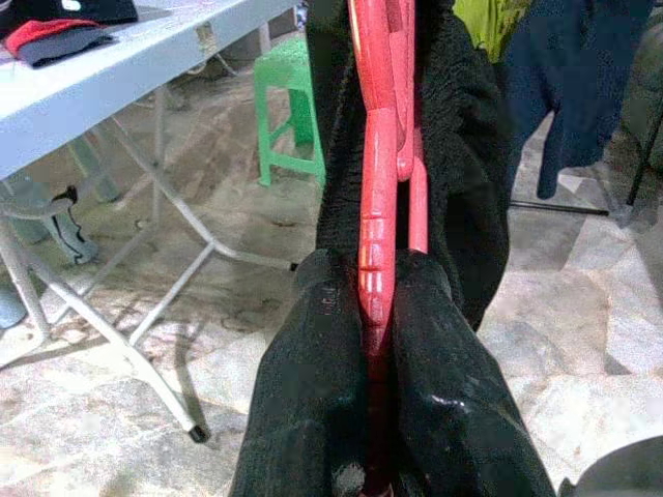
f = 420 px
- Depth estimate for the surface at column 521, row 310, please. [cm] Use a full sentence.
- Seen from the camera, the surface at column 521, row 310 lies at a depth of 105.0 cm.
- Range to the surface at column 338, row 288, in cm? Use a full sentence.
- The surface at column 338, row 288 sits 7.3 cm from the camera.
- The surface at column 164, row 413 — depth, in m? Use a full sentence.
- Seen from the camera, the surface at column 164, row 413 lies at a depth of 0.900 m.
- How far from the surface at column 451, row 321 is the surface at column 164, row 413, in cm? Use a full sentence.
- The Euclidean distance from the surface at column 164, row 413 to the surface at column 451, row 321 measures 98.1 cm.
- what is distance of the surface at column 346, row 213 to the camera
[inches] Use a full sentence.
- The surface at column 346, row 213 has a depth from the camera of 4.3 in.
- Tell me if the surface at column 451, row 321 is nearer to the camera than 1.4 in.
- no
